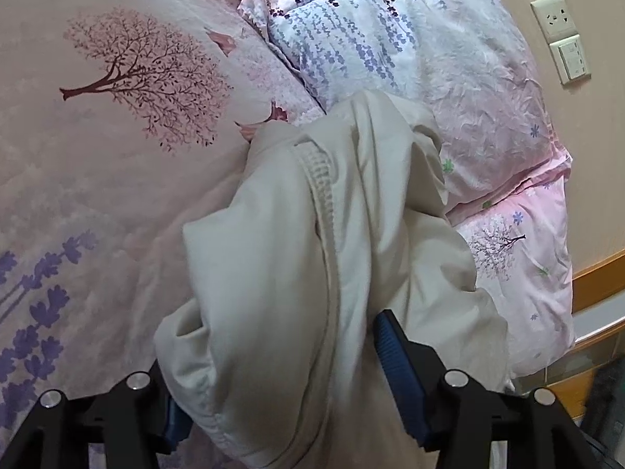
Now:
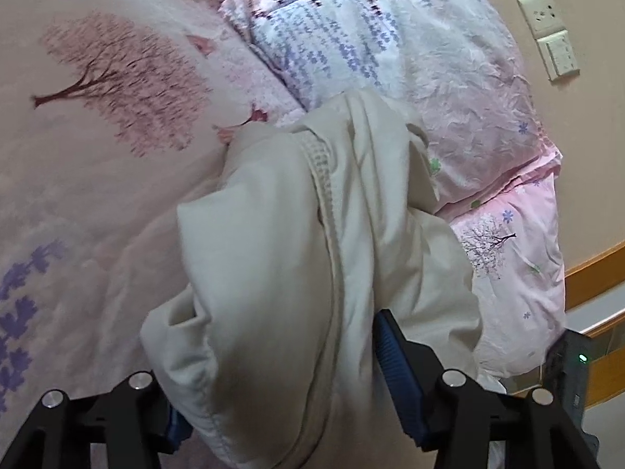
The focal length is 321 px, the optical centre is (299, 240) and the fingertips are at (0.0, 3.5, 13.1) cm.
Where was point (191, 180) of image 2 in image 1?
[216, 176]
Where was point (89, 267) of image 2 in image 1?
[120, 258]
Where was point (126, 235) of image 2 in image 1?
[156, 228]
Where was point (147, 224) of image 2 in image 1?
[174, 218]
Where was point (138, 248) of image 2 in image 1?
[166, 241]
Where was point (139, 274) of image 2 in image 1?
[168, 266]
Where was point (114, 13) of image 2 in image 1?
[137, 9]
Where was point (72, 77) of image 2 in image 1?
[99, 72]
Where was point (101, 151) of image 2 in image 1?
[130, 145]
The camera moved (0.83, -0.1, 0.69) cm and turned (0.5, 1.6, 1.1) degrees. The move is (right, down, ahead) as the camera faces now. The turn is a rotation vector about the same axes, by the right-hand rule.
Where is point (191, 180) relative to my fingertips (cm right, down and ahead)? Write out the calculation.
Same point in image 1: (216, 176)
Lens distortion: too large to triangulate
Depth by eye ≈ 19.1 cm
Right of the camera ≈ -6.7 cm
Down from the camera ≈ -3.7 cm
From the fingertips = (right, down, depth) − fingertips = (-6.7, -3.7, 19.1) − (0.0, 3.5, 13.1) = (-6.7, -7.2, 6.0) cm
If I closed now, would that point be between the fingertips? no
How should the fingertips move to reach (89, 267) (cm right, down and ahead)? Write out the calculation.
Same point in image 1: (120, 258)
Lens distortion: too large to triangulate
Depth by eye ≈ 11.5 cm
Right of the camera ≈ -8.9 cm
Down from the camera ≈ 1.2 cm
From the fingertips = (right, down, depth) − fingertips = (-8.9, 1.2, 11.5) − (0.0, 3.5, 13.1) = (-8.9, -2.3, -1.6) cm
If I closed now, would that point be between the fingertips? no
